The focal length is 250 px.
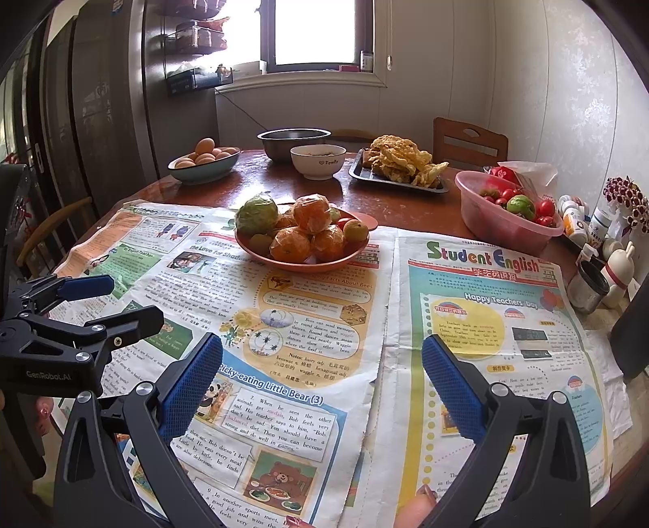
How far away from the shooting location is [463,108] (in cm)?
97.7

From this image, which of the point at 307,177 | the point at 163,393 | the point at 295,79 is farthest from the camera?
the point at 295,79

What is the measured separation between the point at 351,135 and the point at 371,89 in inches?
11.19

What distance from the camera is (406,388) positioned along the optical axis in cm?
16.3

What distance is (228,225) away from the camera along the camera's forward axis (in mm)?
332

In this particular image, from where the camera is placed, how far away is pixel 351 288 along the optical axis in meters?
0.24

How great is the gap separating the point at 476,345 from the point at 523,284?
0.462 feet

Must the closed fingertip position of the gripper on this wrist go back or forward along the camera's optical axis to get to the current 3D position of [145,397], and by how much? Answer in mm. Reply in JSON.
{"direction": "back", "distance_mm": 72}

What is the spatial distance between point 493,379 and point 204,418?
0.756ft

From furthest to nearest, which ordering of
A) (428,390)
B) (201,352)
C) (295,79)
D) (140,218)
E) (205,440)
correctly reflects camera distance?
1. (295,79)
2. (140,218)
3. (428,390)
4. (205,440)
5. (201,352)

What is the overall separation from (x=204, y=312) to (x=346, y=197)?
302 millimetres

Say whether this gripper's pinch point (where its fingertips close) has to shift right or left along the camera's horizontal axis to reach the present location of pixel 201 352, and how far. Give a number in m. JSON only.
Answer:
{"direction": "left", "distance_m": 0.050}

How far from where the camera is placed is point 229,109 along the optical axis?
1083 millimetres

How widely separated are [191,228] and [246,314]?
0.651ft

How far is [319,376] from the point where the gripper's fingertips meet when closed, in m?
0.06

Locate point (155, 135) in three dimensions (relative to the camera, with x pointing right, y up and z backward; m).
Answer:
(-0.638, 0.512, -0.700)

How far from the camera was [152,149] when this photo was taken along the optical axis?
2.330 feet

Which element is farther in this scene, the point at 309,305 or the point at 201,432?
the point at 309,305

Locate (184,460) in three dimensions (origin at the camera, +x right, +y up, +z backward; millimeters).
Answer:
(-93, -130, -111)

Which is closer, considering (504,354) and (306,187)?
(504,354)

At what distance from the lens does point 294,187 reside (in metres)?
0.45

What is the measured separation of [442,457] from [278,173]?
56.0 cm

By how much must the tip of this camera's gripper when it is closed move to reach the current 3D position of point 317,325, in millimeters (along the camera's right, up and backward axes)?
(-4, -12, -80)

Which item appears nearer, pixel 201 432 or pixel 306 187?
pixel 201 432

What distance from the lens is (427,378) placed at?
6.61 inches

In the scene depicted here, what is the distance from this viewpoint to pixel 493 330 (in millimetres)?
197

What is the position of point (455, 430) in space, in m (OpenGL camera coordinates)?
(0.096, -0.116, -0.132)
